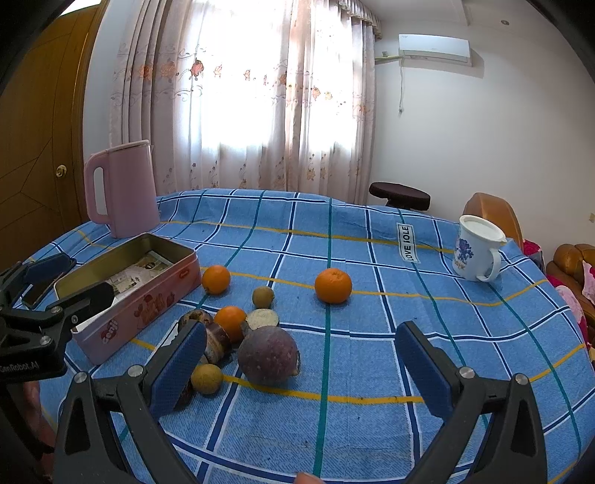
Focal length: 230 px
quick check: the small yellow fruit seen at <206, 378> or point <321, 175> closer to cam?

The small yellow fruit seen at <206, 378>.

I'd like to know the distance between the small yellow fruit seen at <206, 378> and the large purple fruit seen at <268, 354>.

Around 0.2 feet.

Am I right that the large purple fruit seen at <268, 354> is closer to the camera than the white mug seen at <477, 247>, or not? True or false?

True.

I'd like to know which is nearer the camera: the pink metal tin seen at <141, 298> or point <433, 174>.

The pink metal tin seen at <141, 298>.

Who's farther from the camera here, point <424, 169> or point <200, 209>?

Point <424, 169>.

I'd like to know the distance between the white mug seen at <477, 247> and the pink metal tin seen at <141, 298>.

Around 1.6 feet.

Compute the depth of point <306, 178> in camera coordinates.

Around 5.7 feet.

